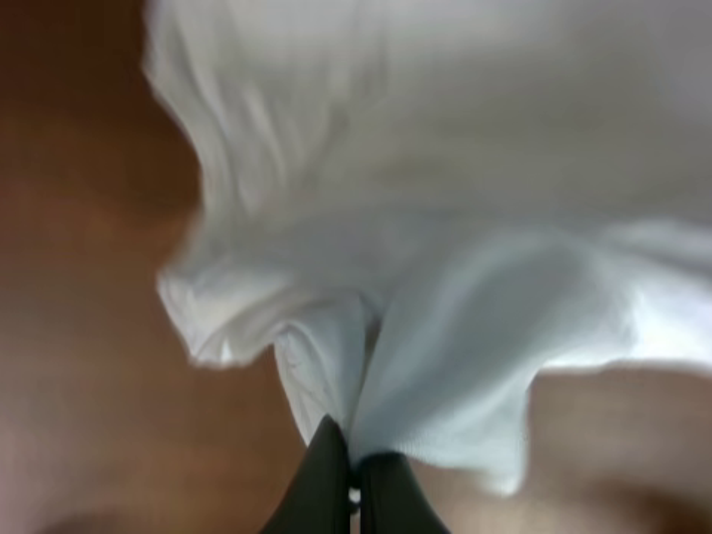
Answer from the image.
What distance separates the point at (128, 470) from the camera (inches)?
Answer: That's 13.5 inches.
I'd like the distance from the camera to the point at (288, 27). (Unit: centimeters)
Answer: It's 33.7 centimeters away.
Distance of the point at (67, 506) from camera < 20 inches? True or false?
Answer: true
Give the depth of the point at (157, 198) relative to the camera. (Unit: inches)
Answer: About 13.2 inches.
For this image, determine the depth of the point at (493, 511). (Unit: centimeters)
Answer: Looks like 38.0 centimeters.
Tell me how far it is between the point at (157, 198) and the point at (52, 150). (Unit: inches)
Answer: I get 2.9 inches.
